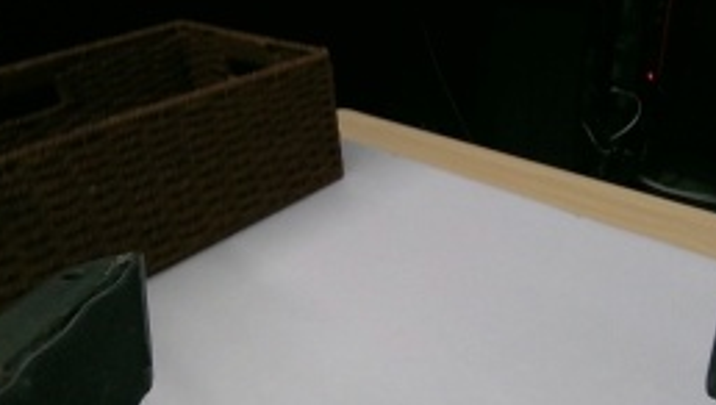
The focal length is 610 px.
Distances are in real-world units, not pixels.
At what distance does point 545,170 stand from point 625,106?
127.4cm

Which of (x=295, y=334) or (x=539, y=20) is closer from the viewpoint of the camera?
(x=295, y=334)

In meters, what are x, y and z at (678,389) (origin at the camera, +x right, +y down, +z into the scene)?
(0.172, 0.100, 0.315)

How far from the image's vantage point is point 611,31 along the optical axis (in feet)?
5.398

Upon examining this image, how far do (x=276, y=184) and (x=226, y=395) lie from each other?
214mm

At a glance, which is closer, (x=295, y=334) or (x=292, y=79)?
(x=295, y=334)

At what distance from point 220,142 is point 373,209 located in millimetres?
138

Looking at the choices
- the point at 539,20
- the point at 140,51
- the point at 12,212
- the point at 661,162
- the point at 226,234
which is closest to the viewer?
the point at 12,212

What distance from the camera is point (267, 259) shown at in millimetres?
472

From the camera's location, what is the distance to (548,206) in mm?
526

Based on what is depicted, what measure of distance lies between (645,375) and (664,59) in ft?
5.083

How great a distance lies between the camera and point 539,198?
0.536 metres

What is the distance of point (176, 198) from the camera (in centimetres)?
46.0

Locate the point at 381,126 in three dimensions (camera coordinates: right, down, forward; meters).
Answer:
(0.029, -0.091, 0.729)

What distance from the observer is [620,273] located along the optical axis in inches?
15.96

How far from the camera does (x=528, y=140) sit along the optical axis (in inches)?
65.24

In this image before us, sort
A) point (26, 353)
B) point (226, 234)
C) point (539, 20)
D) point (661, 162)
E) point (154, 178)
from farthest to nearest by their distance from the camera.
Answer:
point (661, 162) → point (539, 20) → point (226, 234) → point (154, 178) → point (26, 353)

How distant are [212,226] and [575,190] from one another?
0.320 metres

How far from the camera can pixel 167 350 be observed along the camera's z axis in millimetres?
390

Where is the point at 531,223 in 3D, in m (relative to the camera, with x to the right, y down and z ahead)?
(0.137, 0.017, 0.472)

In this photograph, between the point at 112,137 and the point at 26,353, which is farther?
the point at 112,137

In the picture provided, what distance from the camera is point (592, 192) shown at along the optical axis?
1.759ft

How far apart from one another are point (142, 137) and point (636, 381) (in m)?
0.353
